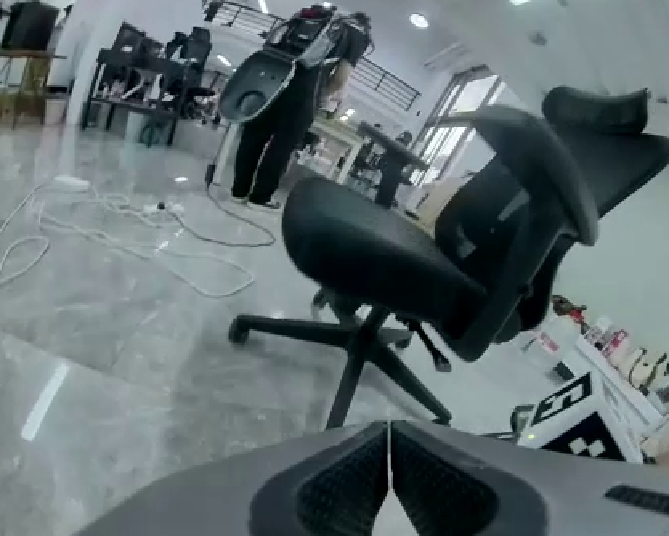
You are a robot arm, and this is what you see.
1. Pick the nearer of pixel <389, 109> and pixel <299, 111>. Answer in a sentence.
Between pixel <299, 111> and pixel <389, 109>, the nearer to the camera turns out to be pixel <299, 111>.
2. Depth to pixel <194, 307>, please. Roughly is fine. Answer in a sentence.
Pixel <194, 307> lies at roughly 69 centimetres from the camera.
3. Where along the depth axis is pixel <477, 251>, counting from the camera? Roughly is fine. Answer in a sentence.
The depth of pixel <477, 251> is 60 centimetres.
